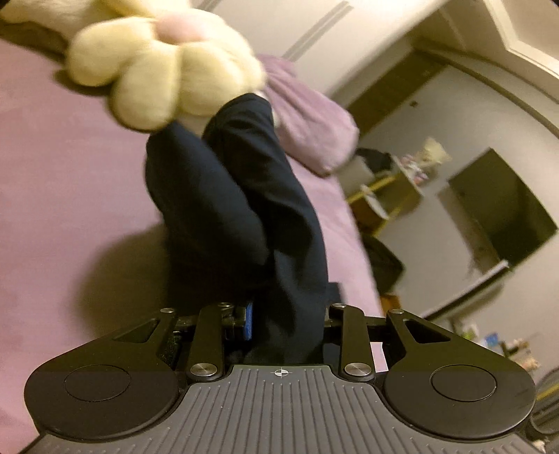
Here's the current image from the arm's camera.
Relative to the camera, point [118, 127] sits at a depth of 421 millimeters.
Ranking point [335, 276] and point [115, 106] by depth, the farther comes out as point [335, 276].
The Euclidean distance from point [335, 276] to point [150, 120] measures 586 millimeters.
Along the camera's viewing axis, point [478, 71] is 2013 millimeters out.
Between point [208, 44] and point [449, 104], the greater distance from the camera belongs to point [449, 104].
